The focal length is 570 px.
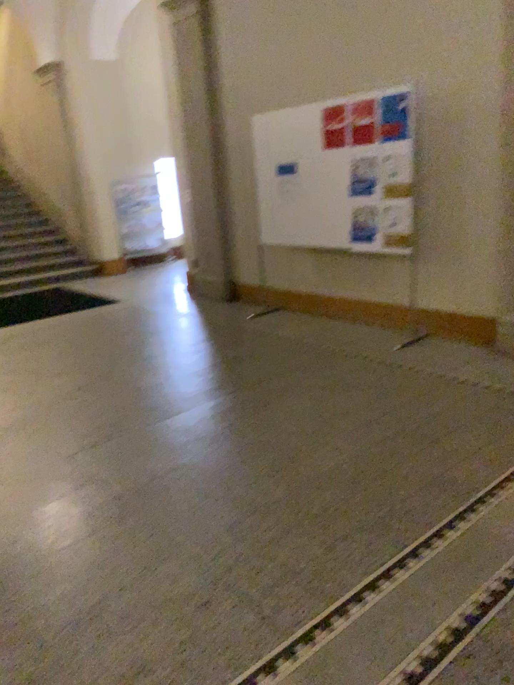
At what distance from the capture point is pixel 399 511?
240cm

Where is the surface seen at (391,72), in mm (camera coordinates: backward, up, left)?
(-4414, 2046, -1051)

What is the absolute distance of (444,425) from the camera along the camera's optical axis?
314 cm

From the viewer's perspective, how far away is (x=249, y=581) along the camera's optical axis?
2062 millimetres

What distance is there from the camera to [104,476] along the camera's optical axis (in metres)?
2.88

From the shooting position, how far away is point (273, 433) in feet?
10.5

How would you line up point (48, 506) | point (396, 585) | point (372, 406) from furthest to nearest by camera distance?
point (372, 406) → point (48, 506) → point (396, 585)

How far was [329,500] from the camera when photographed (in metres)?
2.52

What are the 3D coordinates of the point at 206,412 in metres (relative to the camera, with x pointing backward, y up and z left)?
(-3.58, -0.49, 0.31)

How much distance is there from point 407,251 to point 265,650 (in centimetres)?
344

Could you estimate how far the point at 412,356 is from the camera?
431 cm

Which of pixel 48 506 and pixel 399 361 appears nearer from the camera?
pixel 48 506

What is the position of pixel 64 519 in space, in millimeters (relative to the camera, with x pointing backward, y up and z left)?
(-2541, -826, 859)

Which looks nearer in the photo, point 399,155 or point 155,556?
point 155,556

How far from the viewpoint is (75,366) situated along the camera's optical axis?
189 inches

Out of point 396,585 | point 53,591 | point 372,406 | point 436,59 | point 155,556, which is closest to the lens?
point 396,585

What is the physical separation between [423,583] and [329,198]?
3.59m

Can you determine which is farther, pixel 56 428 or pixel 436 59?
pixel 436 59

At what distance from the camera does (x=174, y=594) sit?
2.02 m

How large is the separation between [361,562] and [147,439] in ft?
5.14

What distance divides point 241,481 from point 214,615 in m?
0.86

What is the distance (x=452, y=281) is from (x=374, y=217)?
31.3 inches

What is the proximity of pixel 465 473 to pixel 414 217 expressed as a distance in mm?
2476
